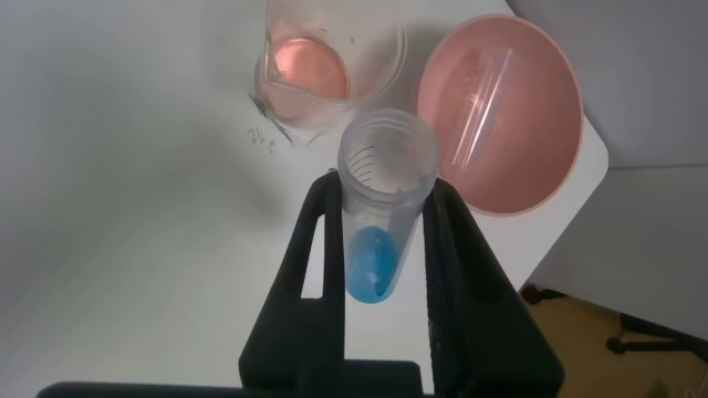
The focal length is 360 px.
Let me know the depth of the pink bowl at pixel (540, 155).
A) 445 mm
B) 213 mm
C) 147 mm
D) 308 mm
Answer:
D
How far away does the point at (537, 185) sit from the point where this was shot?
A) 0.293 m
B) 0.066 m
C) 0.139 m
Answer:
A
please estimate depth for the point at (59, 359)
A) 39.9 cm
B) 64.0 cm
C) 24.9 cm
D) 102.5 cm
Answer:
C
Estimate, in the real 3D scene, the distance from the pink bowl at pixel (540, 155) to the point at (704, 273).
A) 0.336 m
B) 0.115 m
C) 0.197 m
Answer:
A
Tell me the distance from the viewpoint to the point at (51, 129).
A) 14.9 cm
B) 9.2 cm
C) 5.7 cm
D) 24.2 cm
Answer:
D
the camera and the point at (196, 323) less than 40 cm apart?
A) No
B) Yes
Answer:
B
